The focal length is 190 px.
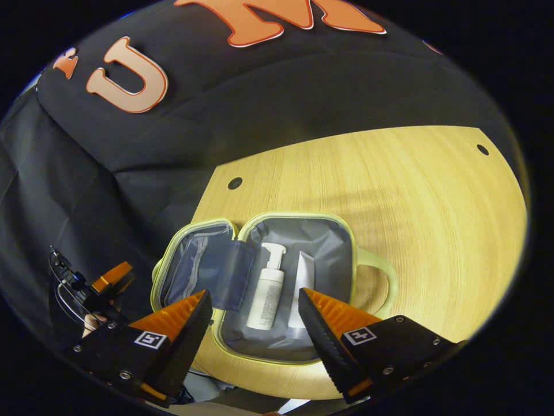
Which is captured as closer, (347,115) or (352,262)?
(352,262)

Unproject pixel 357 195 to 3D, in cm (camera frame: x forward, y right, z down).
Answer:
(39.5, 18.5, -3.4)

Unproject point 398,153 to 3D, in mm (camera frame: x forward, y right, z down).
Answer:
(409, 341, -167)

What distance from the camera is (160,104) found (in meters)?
0.341

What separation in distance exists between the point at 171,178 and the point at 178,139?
212 mm

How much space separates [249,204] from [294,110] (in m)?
0.327

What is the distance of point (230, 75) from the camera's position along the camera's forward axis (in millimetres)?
323

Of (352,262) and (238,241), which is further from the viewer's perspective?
(238,241)

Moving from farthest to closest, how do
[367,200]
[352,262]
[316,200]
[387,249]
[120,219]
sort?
1. [120,219]
2. [316,200]
3. [367,200]
4. [387,249]
5. [352,262]

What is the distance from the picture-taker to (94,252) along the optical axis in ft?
1.484

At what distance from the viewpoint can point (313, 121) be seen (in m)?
0.480

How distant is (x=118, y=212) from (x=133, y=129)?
1.443 feet

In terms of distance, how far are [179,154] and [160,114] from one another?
0.179 meters

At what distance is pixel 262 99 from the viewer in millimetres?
405

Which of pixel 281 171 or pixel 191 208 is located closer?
pixel 281 171

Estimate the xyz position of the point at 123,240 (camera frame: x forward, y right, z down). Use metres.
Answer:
(0.587, -0.662, 0.157)

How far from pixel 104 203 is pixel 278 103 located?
77.5 centimetres

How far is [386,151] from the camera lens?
0.429 metres

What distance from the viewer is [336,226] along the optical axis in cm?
30.9

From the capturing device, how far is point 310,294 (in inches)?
5.26

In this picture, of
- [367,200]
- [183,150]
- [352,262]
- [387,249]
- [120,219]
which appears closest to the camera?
[352,262]

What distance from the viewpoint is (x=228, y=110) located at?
1.384 ft

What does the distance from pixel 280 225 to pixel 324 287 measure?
0.535 feet
